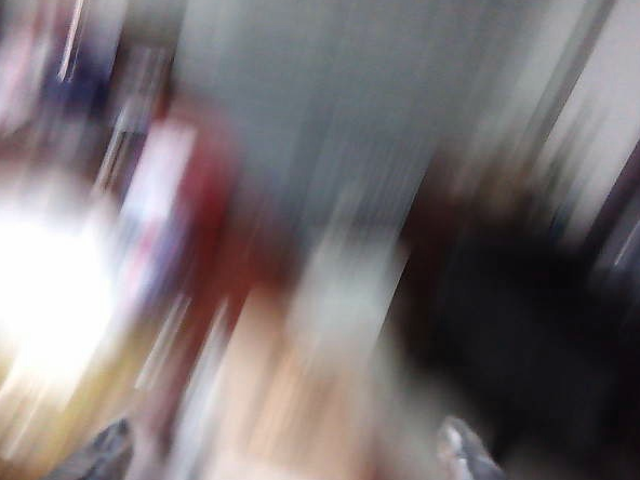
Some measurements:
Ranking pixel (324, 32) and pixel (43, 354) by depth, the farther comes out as pixel (324, 32).
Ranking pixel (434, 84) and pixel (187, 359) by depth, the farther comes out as pixel (434, 84).
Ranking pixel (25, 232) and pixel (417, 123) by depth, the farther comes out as pixel (417, 123).
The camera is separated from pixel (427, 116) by 1.46 m.
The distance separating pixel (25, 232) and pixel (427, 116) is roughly 1.30 m.
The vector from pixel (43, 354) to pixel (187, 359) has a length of 0.08 m.
